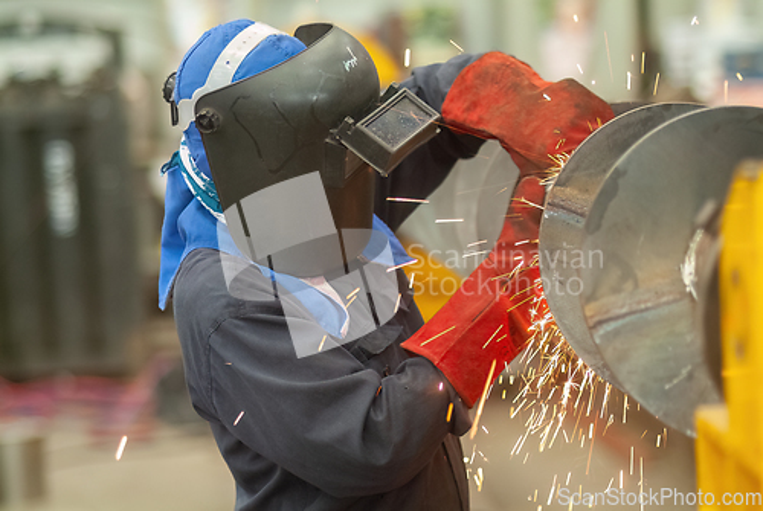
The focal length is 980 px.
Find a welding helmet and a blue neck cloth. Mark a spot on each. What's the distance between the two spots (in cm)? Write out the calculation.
Welding helmet: at (305, 148), depth ≈ 125.2 cm
Blue neck cloth: at (214, 235), depth ≈ 130.7 cm
Offset across the image ≈ 16.7 cm
Depth offset = 130.7 - 125.2 = 5.5 cm
Distance = sqrt(offset across the image^2 + depth offset^2) = sqrt(16.7^2 + 5.5^2) = 17.6 cm
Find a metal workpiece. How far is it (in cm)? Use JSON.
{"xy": [577, 214], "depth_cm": 116.7}
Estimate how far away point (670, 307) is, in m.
1.08
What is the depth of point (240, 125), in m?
1.23
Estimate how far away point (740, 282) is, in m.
1.01
